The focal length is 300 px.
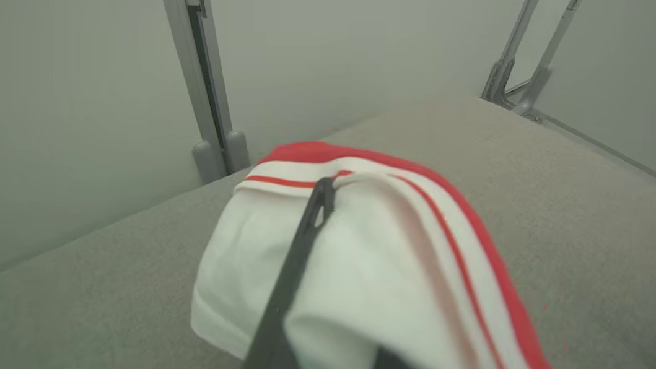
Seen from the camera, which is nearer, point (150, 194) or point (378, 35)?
point (150, 194)

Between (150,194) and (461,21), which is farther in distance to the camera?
(461,21)

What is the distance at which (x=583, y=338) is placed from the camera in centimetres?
25.6

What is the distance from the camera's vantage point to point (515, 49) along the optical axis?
0.973 meters

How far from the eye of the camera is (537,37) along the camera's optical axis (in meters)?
1.001

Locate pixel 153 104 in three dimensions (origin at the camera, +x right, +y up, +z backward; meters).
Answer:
(-0.289, 0.133, -0.507)

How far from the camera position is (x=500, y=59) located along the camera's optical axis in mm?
985

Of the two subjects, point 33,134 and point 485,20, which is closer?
point 33,134

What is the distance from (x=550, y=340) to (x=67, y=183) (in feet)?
2.239

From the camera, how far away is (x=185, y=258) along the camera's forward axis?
31.5 centimetres

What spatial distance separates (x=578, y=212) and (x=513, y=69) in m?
0.882

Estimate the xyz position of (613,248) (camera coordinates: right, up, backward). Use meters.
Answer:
(0.335, -0.076, -0.331)

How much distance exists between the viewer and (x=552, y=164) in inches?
17.40

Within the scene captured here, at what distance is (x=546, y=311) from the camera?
0.888 feet

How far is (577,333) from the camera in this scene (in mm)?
258

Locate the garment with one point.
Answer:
[371, 262]

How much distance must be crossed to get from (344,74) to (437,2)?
0.297 metres

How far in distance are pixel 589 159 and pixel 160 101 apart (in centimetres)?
71.4
